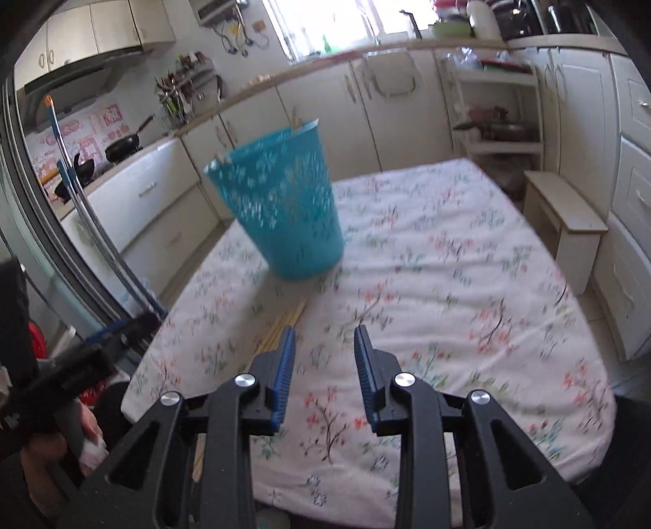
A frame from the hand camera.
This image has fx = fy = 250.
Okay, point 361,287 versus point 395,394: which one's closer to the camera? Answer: Point 395,394.
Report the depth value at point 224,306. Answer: 0.299 m.
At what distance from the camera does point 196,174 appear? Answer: 1.347 m.
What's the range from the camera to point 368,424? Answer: 0.145 m.
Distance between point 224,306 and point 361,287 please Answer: 0.174 m.
